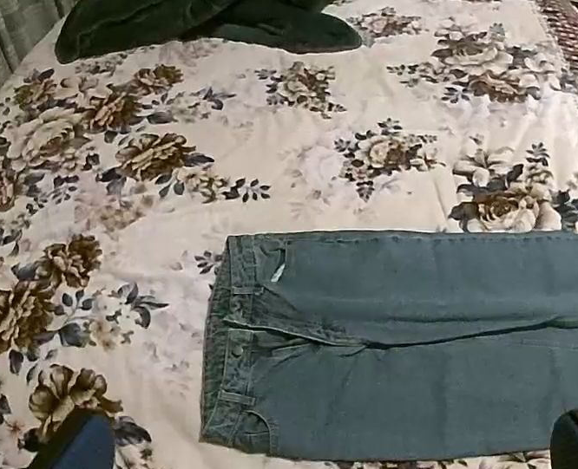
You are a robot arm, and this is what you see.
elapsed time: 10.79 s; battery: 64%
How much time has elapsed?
The elapsed time is 10.79 s.
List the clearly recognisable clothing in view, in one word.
Jeans
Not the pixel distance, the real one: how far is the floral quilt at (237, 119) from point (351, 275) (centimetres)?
52.4 cm
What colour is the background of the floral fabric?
The background is cream.
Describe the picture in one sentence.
A pair of folded jeans lies on a floral bedspread, with a dark piece of clothing or fabric near the top.
